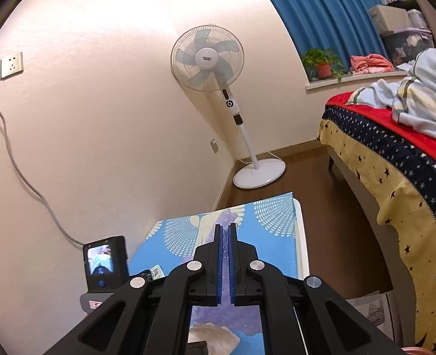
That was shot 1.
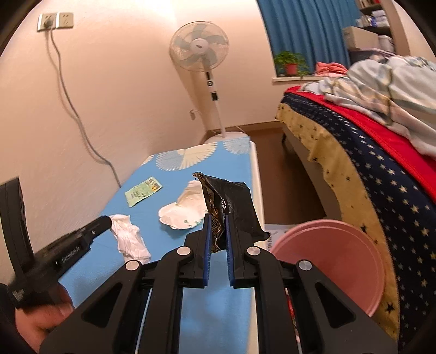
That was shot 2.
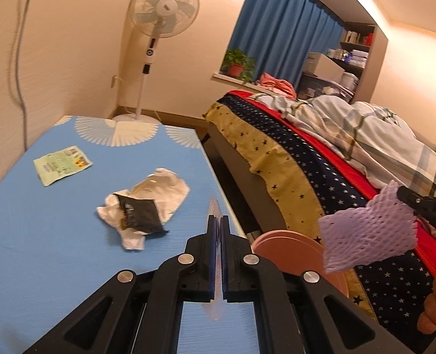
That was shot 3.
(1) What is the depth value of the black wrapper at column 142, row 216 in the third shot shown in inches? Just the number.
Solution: 10.2
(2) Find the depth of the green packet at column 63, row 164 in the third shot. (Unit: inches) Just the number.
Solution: 12.1
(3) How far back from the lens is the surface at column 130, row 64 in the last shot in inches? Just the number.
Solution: 47.8
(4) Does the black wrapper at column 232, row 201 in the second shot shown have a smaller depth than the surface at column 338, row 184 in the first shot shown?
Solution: Yes.
